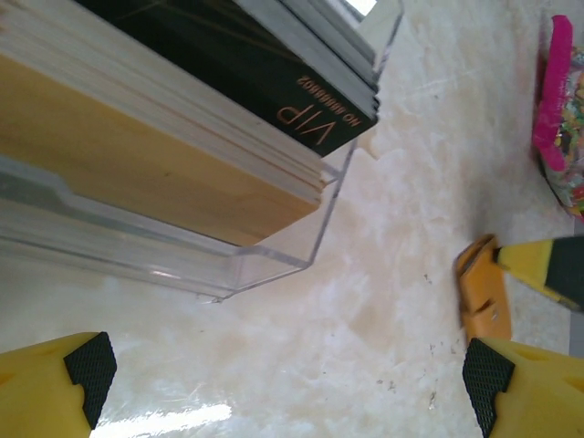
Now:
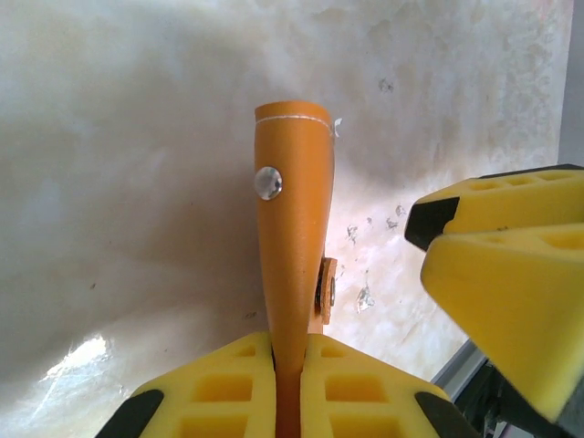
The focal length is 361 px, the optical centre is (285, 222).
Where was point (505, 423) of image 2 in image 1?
out of view
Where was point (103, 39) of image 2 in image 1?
[361, 224]
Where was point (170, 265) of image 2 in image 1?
[357, 335]
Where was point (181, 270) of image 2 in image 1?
[360, 340]
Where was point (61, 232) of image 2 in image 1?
[330, 304]
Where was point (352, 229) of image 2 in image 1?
[433, 346]
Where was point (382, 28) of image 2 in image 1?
[460, 228]
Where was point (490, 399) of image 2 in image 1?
out of view
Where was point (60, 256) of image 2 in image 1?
[327, 316]
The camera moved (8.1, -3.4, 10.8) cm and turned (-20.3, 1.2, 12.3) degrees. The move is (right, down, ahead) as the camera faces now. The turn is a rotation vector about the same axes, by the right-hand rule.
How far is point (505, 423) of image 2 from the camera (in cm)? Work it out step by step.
Match in image 1: out of view, so can't triangulate
Estimated depth ≈ 36.0 cm
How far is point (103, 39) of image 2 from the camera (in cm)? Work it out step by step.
Match in image 1: (361, 224)
Lens distortion: small
Corrected for the turn = (361, 224) rotated by (20.3, -1.2, -12.3) degrees = (342, 75)
Shift in x = 342 - 103 = 239 px
Pixels from centre = 342 - 285 = 57 px
Depth = (focal length * move right - pixels from centre * move ahead) / shift = (361 * 8.1 - 57 * 10.8) / 239 = (2924.1 - 615.6) / 239 = 2308.5 / 239 = 9.7 cm
